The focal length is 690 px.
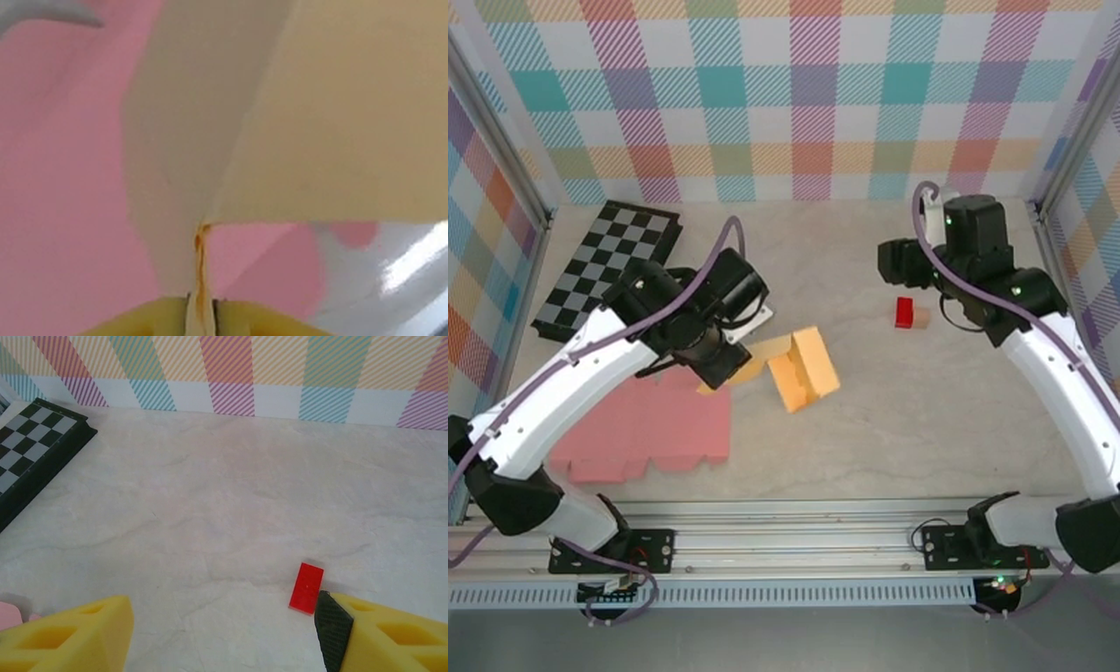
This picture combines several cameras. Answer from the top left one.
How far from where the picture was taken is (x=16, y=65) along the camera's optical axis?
360 mm

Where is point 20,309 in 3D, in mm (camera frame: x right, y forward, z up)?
(-118, 406, -80)

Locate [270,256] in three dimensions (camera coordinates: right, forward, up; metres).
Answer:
(0.024, 0.369, -0.045)

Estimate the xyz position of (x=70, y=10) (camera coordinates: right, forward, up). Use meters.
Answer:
(-0.080, 0.350, 0.082)

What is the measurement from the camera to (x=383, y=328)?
14.69 inches

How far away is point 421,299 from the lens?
1.198 ft

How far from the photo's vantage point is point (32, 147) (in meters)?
0.375

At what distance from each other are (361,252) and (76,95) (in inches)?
6.66

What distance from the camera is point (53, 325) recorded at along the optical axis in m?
0.404

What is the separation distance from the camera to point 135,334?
0.081 meters

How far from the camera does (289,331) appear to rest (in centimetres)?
8.2

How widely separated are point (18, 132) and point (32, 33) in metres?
0.055

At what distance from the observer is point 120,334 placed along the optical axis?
0.265ft

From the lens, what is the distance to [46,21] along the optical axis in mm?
351
